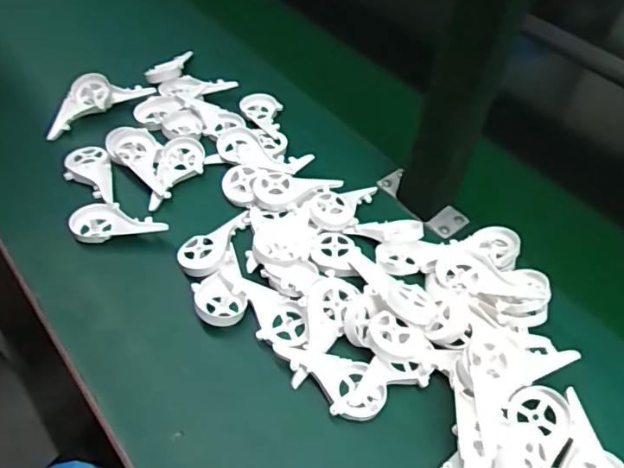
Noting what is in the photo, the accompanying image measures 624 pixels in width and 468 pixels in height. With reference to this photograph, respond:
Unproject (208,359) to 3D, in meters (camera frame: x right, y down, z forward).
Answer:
(-0.084, 0.103, 0.428)

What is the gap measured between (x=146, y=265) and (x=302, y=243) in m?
0.145

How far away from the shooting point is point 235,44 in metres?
0.840

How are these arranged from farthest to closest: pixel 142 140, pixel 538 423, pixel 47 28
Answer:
pixel 47 28, pixel 142 140, pixel 538 423

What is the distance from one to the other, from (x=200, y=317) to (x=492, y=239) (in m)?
0.285

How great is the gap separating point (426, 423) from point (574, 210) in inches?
13.04

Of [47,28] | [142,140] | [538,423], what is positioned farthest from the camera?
[47,28]

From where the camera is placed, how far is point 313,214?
50.9 centimetres

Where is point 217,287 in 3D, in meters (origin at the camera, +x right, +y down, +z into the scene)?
(-0.084, 0.048, 0.464)

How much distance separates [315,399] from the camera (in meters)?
0.414

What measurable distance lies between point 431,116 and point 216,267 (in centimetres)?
24.3

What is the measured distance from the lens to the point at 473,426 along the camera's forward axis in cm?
37.7

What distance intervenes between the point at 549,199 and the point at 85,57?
27.43 inches

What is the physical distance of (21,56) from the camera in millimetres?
784

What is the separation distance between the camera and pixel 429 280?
0.485m

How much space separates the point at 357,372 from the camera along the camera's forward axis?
16.71 inches

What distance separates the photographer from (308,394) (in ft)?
1.363

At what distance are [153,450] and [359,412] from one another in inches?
6.09

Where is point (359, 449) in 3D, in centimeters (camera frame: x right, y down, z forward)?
(3.5, 16.2, 39.4)

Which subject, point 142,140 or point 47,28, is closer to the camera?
point 142,140

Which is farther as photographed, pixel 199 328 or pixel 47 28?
pixel 47 28

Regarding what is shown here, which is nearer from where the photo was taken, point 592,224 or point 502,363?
point 502,363

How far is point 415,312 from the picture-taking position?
0.423 meters
